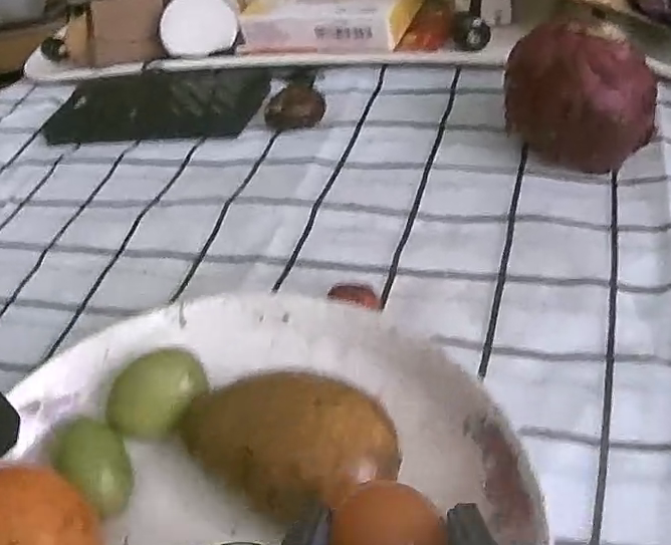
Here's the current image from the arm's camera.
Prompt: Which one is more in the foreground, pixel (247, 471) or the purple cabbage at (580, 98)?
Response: pixel (247, 471)

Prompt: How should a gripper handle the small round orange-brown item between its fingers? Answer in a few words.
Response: Grip gently, without squeezing hard.

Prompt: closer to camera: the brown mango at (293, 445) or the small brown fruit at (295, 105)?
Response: brown mango

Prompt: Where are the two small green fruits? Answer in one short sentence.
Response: They are on the white plate, next to the larger brown oval item.

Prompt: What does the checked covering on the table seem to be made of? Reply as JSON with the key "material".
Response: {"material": "fabric"}

